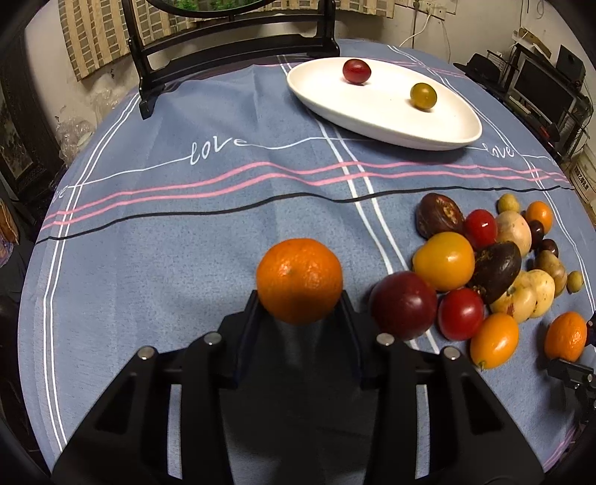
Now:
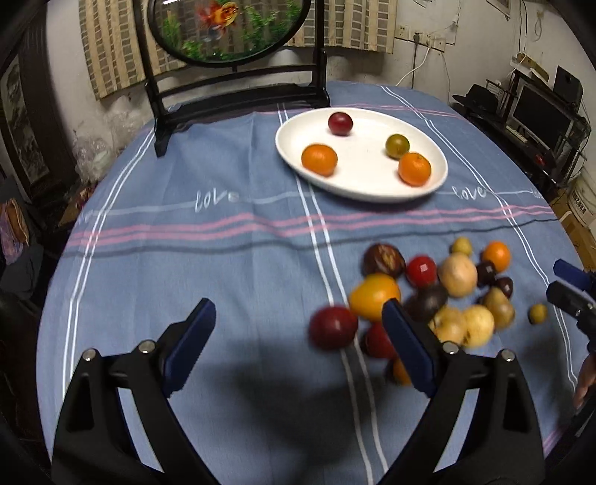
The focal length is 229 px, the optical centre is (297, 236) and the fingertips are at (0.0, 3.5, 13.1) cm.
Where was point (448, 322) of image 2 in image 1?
[523, 288]
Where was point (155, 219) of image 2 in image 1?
[138, 180]
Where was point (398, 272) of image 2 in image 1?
[461, 229]
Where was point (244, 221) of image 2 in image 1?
[259, 168]
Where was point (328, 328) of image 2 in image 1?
[407, 307]
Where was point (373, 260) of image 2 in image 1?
[432, 214]
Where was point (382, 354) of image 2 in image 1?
[462, 334]
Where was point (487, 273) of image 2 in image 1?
[536, 234]
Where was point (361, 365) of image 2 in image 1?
[434, 349]
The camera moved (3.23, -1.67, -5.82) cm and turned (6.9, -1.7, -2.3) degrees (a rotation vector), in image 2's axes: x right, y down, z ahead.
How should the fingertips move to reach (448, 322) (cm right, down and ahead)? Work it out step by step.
Match in image 1: (523, 288)
Lens distortion: too large to triangulate
Depth by eye ≈ 14.2 cm
Right of the camera ≈ 11.9 cm
Down from the camera ≈ 6.8 cm
From the fingertips = (right, down, depth) − fingertips = (11.9, 6.8, 14.2) − (0.0, 3.5, 13.1) = (11.9, 3.3, 1.1) cm
If I closed now, would that point be between the fingertips? no
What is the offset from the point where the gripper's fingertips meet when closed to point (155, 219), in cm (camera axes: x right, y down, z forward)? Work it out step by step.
Match in image 1: (138, 180)
Lens distortion: too large to triangulate
Depth by eye ≈ 25.0 cm
Right of the camera ≈ -18.0 cm
Down from the camera ≈ -2.1 cm
From the fingertips = (right, down, depth) − fingertips = (-18.0, -2.1, 25.0) − (0.0, 3.5, 13.1) = (-18.0, -5.6, 11.9) cm
If I closed now, would that point be between the fingertips? no
